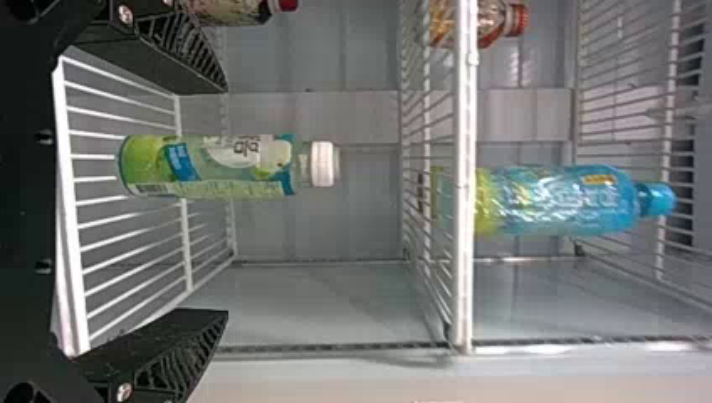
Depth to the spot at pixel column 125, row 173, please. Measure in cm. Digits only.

31.0

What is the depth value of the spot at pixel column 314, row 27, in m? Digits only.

0.577

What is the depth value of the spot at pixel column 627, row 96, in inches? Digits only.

21.8

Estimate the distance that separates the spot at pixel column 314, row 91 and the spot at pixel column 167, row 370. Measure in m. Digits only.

0.517

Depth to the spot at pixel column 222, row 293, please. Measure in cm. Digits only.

45.7

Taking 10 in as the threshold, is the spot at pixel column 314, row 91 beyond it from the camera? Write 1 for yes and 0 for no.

1

